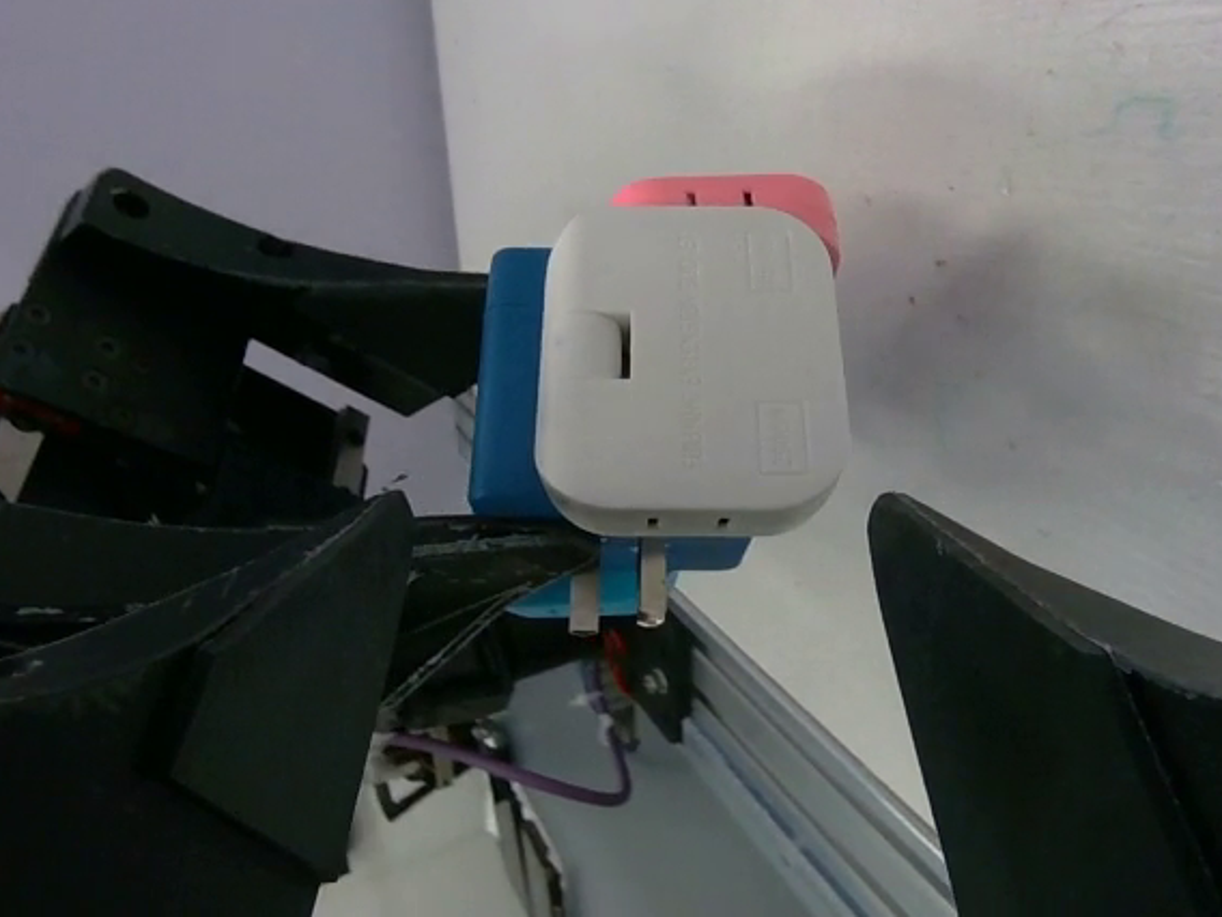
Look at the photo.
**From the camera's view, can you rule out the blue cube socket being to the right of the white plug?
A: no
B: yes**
B

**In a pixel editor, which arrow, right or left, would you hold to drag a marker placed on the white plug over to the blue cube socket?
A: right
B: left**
B

